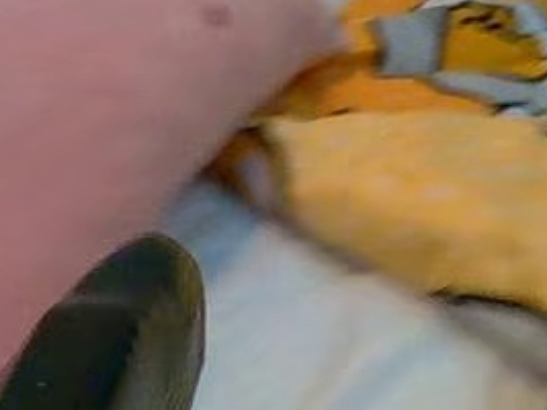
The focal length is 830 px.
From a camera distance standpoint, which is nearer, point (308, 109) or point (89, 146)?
point (89, 146)

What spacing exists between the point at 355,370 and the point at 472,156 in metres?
0.131

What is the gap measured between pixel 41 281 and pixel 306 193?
0.147 m

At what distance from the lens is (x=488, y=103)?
0.506m

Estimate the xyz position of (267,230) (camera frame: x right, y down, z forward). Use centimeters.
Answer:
(-0.2, 1.2, 39.0)

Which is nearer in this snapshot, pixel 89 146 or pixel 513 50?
pixel 89 146

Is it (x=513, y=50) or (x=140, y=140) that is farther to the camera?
(x=513, y=50)

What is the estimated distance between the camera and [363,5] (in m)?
0.649

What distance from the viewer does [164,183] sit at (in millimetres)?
328

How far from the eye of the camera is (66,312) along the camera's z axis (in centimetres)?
7.9

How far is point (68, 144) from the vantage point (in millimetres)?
295

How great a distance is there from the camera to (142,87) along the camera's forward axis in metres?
0.331

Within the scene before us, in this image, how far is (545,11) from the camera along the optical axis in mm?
667

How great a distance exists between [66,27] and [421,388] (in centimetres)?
19.1

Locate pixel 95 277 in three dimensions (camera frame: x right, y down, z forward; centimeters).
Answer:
(-1.8, 0.8, 8.9)

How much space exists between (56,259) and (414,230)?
0.486ft

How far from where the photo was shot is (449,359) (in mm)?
316

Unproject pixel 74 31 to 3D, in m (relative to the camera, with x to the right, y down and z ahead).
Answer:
(-0.075, -0.066, 0.325)

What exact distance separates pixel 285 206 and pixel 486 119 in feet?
0.398

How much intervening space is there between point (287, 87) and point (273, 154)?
100 millimetres

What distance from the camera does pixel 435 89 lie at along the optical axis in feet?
1.686
